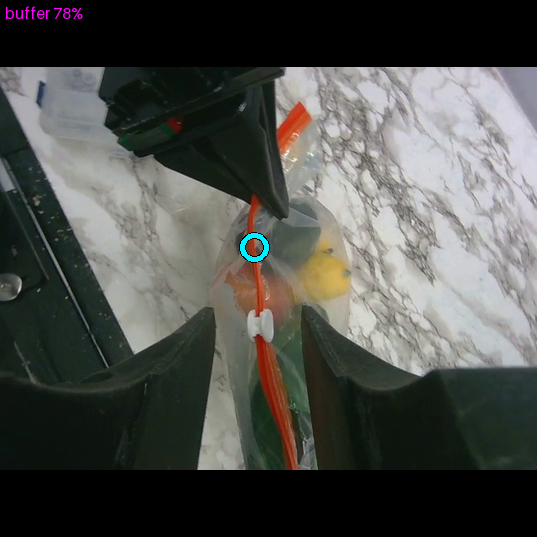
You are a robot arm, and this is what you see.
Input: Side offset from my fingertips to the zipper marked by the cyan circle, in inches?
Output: Left: 0.1 inches
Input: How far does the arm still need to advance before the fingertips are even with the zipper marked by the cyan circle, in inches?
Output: ~1.7 inches
